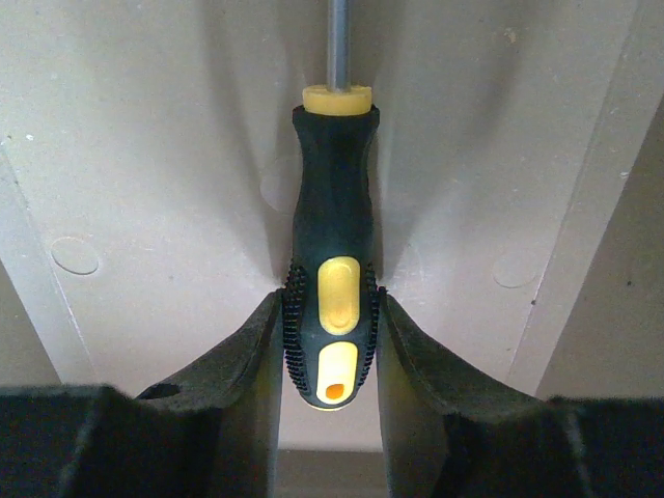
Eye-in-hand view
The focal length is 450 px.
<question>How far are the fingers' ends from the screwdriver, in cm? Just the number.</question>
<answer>2.5</answer>
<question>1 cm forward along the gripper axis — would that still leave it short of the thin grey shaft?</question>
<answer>yep</answer>
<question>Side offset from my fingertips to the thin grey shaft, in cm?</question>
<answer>right by 0.1</answer>
